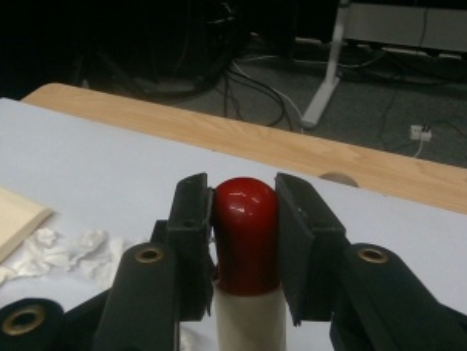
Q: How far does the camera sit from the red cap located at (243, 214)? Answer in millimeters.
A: 89
